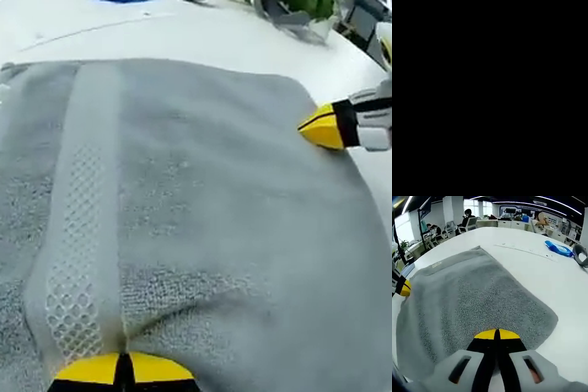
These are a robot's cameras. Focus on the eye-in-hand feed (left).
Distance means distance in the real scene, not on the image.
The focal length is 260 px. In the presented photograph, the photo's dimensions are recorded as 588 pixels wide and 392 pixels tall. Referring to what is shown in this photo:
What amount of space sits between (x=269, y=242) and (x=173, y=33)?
34.9cm

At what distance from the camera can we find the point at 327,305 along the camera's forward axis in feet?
0.45

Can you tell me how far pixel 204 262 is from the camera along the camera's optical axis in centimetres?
13.0

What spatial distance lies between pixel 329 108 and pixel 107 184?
0.23 meters

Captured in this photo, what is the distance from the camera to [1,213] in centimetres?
12.1

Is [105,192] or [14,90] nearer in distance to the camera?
[105,192]

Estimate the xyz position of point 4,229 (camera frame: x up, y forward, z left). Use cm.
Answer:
(-1.6, 11.6, 10.6)

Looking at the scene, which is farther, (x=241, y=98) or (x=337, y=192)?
(x=241, y=98)

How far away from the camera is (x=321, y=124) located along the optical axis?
0.734 feet

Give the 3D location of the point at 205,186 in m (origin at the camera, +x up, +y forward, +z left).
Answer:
(0.006, 0.159, -0.006)

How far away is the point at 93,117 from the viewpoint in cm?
16.8

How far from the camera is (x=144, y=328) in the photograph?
4.13 inches

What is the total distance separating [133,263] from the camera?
0.12m

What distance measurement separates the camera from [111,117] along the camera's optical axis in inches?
6.72

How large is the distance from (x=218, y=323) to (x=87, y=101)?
17.3 cm

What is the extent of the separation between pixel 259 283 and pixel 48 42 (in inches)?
14.76

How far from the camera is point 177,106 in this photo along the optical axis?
18.9 centimetres

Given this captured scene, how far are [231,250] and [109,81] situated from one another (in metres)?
0.16

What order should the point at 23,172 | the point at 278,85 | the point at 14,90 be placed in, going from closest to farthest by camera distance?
the point at 23,172 < the point at 14,90 < the point at 278,85

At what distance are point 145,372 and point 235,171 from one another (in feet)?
0.43

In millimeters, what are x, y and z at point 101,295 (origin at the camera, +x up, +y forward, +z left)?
(-44, 104, 41)

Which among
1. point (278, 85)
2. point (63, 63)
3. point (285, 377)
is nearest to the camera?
point (285, 377)

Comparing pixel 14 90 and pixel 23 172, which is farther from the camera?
pixel 14 90
